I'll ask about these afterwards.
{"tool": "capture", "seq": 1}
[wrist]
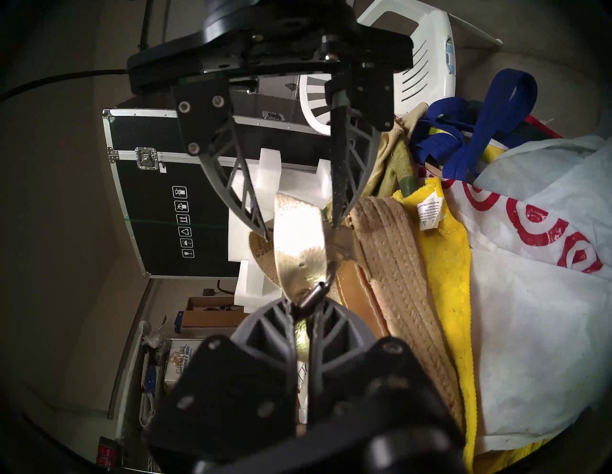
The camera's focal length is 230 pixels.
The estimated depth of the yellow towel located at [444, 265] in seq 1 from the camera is 17.4 centimeters.
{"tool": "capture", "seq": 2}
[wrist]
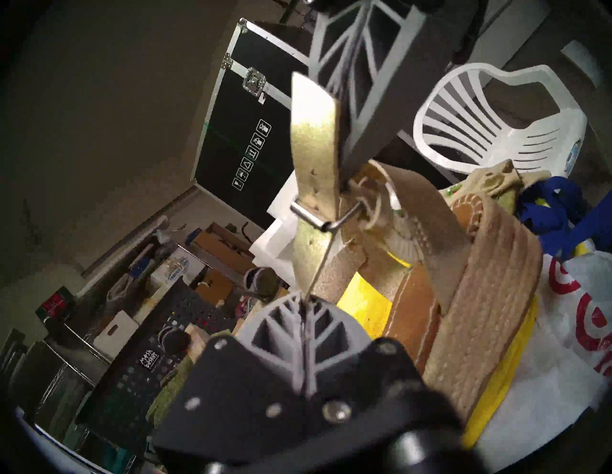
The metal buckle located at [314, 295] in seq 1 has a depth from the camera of 11.0 centimeters.
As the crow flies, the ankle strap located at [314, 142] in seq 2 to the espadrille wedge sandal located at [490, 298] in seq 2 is 12.1 centimeters.
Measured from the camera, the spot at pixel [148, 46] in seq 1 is 217.2 centimeters away.
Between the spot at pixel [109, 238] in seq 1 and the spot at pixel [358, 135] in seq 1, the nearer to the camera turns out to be the spot at pixel [358, 135] in seq 1.
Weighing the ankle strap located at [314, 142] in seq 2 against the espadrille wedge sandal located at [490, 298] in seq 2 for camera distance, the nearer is the ankle strap.
